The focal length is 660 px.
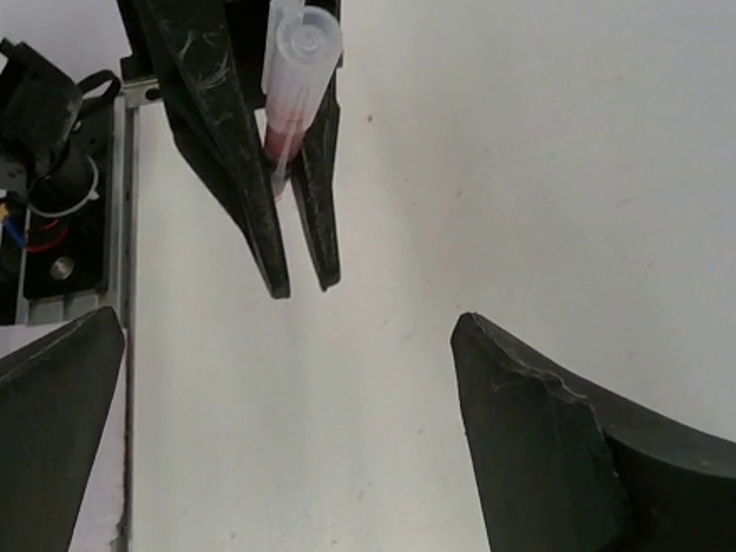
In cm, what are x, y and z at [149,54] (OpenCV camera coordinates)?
(-6.8, -6.9, 19.6)

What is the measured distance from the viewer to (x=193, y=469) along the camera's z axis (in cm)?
44.4

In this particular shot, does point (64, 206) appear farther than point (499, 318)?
Yes

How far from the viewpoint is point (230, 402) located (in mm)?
463

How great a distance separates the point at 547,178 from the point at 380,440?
241 millimetres

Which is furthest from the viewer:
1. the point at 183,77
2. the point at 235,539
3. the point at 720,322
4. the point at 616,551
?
the point at 720,322

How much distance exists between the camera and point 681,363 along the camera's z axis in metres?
0.452

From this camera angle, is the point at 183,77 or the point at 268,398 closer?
the point at 183,77

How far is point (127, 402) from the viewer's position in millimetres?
471

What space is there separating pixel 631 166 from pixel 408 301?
20.5 cm

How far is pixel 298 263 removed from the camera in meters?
0.507

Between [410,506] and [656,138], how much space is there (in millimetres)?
340

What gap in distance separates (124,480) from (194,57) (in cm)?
36.1

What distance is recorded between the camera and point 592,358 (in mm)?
458

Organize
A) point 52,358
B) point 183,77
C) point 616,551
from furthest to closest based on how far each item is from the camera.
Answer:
1. point 183,77
2. point 52,358
3. point 616,551

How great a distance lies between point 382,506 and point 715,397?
0.740ft

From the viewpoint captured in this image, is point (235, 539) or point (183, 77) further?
point (235, 539)

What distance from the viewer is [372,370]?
18.35 inches

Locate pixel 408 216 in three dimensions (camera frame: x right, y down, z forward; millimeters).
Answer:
(31, -47, 517)

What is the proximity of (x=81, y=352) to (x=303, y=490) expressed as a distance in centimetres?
33.7

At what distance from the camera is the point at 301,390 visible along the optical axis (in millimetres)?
463

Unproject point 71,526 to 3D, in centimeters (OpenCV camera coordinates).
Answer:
(-5.6, 4.7, 12.0)

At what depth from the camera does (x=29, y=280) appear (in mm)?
511
